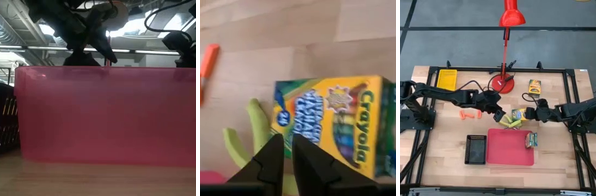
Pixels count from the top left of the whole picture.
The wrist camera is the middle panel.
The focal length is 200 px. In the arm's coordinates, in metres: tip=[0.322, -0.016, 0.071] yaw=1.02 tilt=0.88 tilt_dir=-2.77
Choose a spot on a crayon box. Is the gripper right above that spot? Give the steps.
Crayon box: at (335, 124)
Where the gripper would land: (338, 140)
Error right in the picture ≈ -0.002 m
Error up in the picture ≈ 0.011 m
Picture right, in the arm's axes = (cos(yaw), sin(yaw)) = (cos(1.02), sin(1.02)) = (0.523, 0.852)
Picture up, in the arm's axes = (-sin(yaw), cos(yaw)) = (-0.852, 0.523)
Move = error right · picture right + error up · picture up = -0.002 · (0.523, 0.852) + 0.011 · (-0.852, 0.523) = (-0.010, 0.004) m
Goal = tip + move = (0.322, -0.016) + (-0.010, 0.004) = (0.312, -0.012) m
Length of the move = √((-0.010)² + 0.004²) = 0.011 m
Lined up (within 0.02 m)? 0.011 < 0.02, so yes
